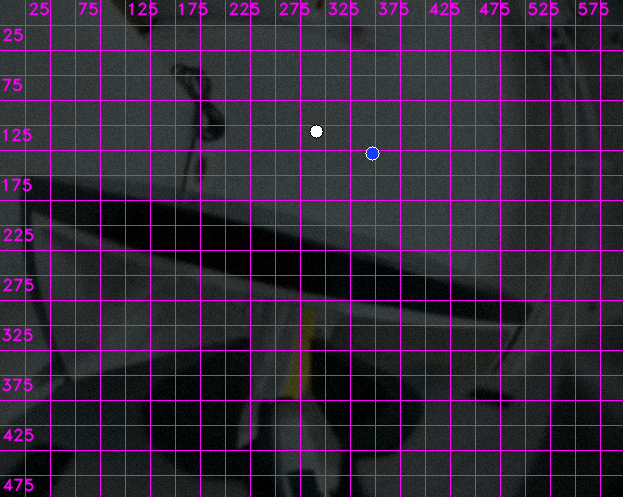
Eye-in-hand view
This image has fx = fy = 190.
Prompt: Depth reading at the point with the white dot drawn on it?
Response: 59.5 centimeters

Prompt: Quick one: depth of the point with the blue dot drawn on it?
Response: 66.5 centimeters

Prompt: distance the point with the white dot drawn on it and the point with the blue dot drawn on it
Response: 23.0 centimeters

